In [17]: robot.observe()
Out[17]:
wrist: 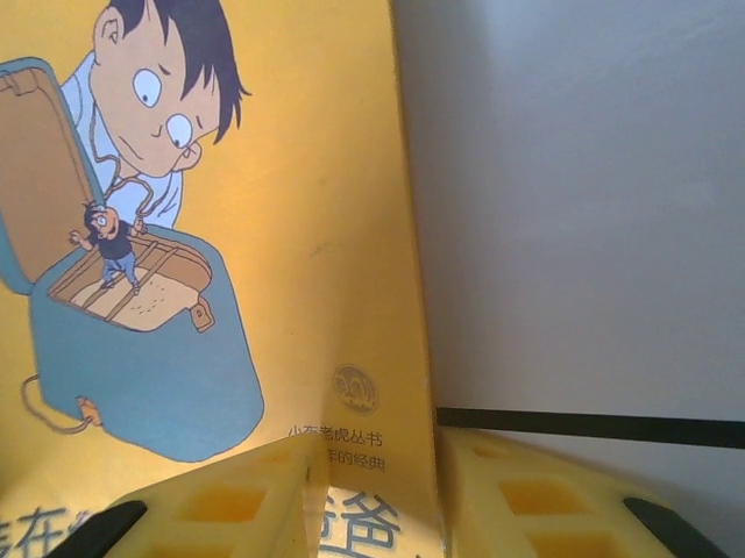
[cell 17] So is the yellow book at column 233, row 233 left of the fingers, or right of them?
Left for the yellow book at column 233, row 233.
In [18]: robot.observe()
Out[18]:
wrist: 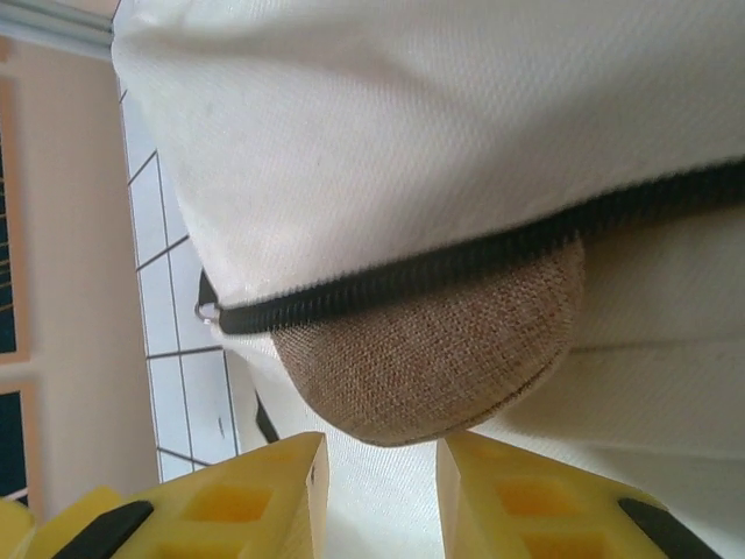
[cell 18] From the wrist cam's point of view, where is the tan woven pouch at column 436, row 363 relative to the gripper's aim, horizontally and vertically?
Correction is 8 millimetres to the right and 30 millimetres up.
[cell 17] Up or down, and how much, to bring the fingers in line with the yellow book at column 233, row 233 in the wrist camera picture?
Target offset 41 millimetres up.
